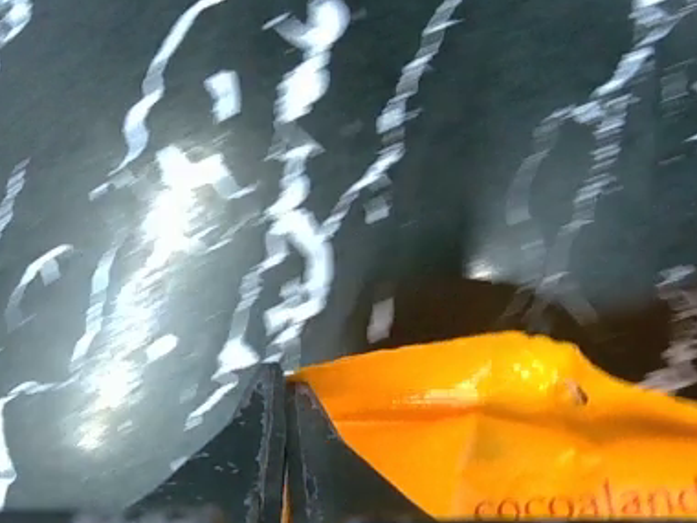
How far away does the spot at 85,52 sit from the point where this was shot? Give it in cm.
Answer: About 18 centimeters.
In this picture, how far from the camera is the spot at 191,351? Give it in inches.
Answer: Somewhere near 7 inches.
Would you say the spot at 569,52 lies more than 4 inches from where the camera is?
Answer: Yes
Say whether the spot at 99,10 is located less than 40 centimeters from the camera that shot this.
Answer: Yes
